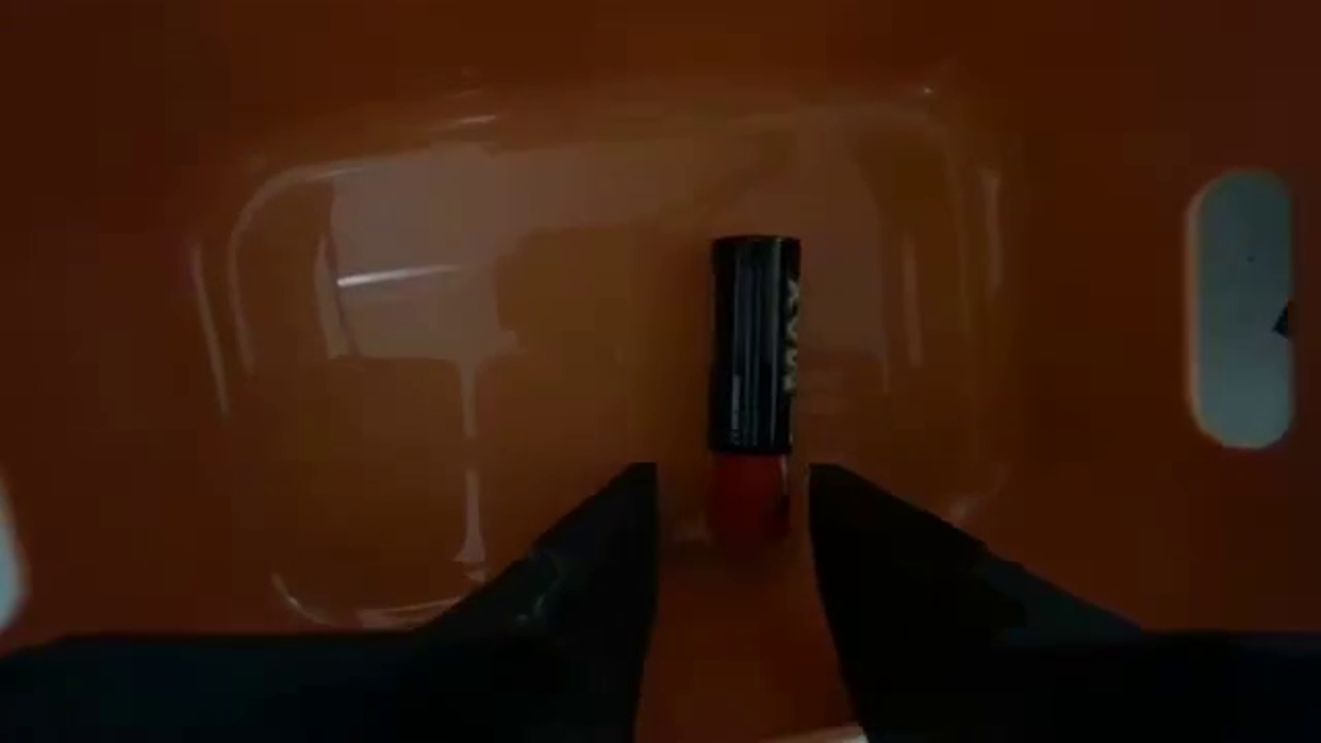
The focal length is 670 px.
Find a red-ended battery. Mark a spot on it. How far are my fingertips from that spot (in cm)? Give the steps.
Where the fingertips would meet: at (731, 488), depth ≈ 10.9 cm
Red-ended battery: at (754, 259), depth ≈ 10.6 cm
Forward = object depth - fingertip depth = 10.6 - 10.9 = -0.3 cm
Right of the fingertips ≈ 0.3 cm
Down from the fingertips ≈ -3.7 cm
Straight-line distance = sqrt(forward^2 + right^2 + down^2) = sqrt((-0.3)^2 + 0.3^2 + (-3.7)^2) = 3.7 cm
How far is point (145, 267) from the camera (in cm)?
9.5
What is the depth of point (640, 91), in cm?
10.5
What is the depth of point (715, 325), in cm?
10.9
